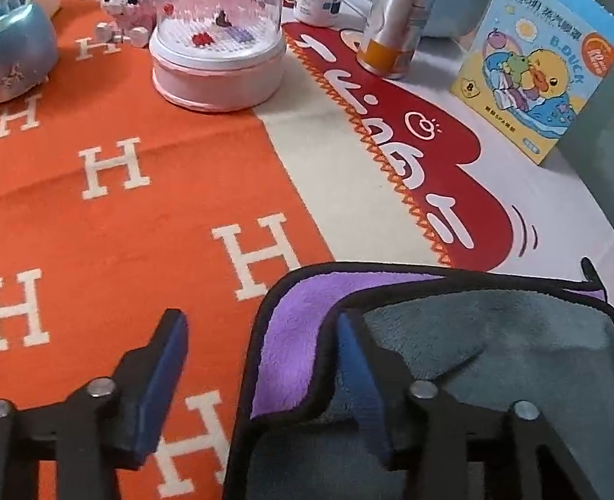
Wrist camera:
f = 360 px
The camera sees point (35, 388) at a depth of 0.137 m.
The distance between the camera and point (20, 417) comes out to 0.061 m.
Point (271, 478) sits 0.137 m from the camera.
The distance between the lens and point (520, 323) is 0.206 m.
Of point (330, 91) and point (343, 302), the camera is farther from point (330, 91).
Point (63, 160) is at a depth of 0.203 m.
Going straight from point (343, 302) to point (63, 160) covers 0.205 m.
